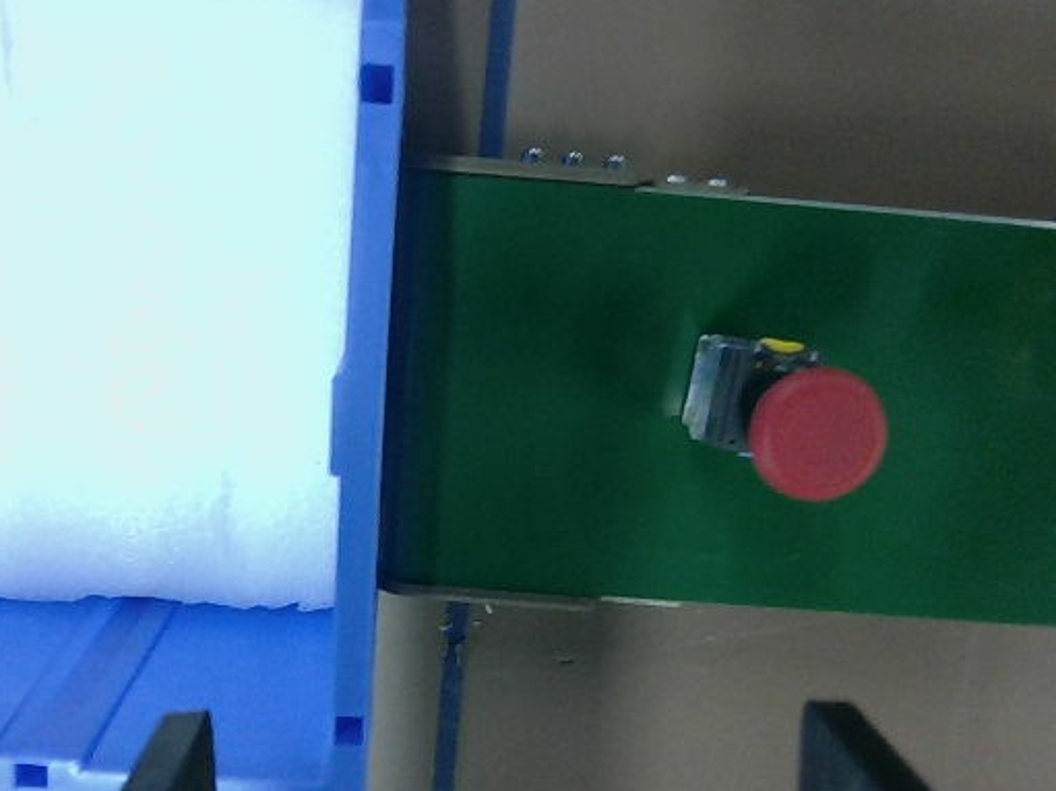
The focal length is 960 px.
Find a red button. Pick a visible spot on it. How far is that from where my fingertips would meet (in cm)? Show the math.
Where the fingertips would meet: at (499, 729), depth ≈ 16.0 cm
Red button: at (817, 424), depth ≈ 27.7 cm
Ahead = object depth - fingertip depth = 27.7 - 16.0 = 11.7 cm
Right of the fingertips ≈ 10.1 cm
Down from the fingertips ≈ -4.6 cm
Total distance = √(ahead² + right² + down²) = √(11.7² + 10.1² + (-4.6)²) = 16.1 cm
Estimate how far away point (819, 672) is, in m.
0.440
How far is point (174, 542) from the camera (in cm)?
38.7
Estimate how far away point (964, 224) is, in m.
0.333
